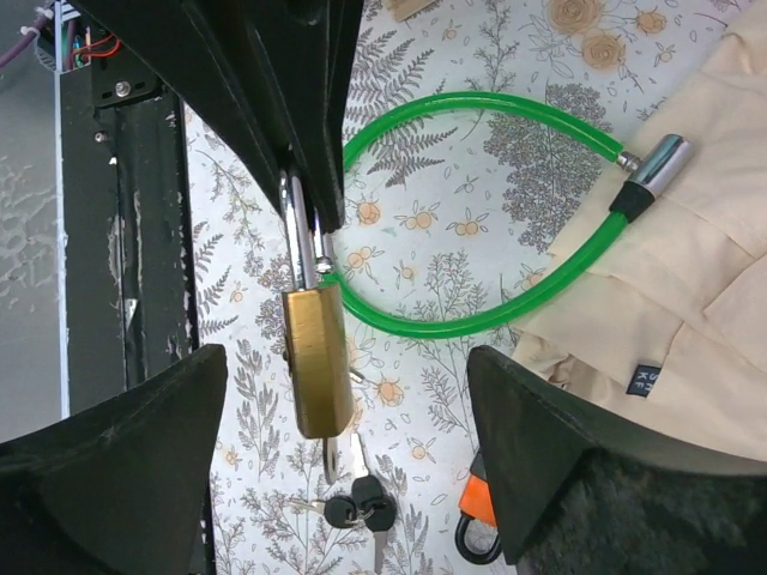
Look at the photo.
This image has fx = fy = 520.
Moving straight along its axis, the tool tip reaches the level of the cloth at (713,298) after 105mm.
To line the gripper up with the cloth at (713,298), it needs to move 210mm right.
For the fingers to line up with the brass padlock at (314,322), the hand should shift 8mm left.
